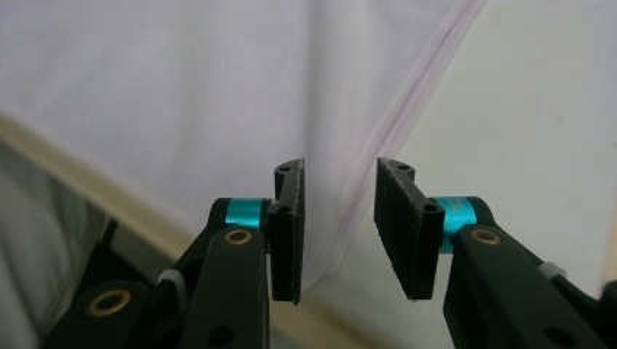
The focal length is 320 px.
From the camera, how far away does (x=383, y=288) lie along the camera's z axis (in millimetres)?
118

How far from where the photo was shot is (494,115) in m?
0.149

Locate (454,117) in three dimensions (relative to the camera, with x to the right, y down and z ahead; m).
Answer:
(0.070, -0.027, 0.151)

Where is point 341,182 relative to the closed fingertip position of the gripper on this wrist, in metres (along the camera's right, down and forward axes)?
(0.006, -0.003, 0.028)

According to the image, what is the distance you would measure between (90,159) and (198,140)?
0.193 ft

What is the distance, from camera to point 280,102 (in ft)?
0.556

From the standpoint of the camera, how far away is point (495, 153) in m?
0.139

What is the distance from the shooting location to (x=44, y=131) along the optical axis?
0.182 metres

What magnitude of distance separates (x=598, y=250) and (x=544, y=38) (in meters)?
0.118

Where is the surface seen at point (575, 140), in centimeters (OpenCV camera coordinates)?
(11.7, -1.5, 13.7)

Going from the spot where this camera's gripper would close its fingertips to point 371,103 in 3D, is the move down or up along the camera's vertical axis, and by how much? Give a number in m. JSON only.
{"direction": "up", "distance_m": 0.042}

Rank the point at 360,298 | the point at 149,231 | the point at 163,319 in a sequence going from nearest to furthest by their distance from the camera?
the point at 163,319, the point at 360,298, the point at 149,231

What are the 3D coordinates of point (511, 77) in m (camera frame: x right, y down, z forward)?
(0.103, -0.049, 0.159)

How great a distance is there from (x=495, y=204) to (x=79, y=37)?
285mm

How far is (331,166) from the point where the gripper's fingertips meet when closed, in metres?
0.035

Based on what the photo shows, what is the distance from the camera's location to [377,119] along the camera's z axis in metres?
0.156

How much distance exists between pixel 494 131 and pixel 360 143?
0.061 metres

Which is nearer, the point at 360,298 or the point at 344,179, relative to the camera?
the point at 360,298

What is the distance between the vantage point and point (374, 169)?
0.142m

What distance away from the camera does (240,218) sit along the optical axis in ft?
0.252

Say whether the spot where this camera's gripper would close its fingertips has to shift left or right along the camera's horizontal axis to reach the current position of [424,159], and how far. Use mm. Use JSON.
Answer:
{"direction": "right", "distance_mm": 43}

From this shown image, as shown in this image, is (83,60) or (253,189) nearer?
(253,189)

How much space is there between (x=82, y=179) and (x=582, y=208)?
0.754ft

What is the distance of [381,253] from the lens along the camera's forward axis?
0.124 meters

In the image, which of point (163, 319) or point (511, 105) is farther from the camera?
point (511, 105)

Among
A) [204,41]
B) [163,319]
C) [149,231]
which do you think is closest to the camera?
[163,319]

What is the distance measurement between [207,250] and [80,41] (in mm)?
238
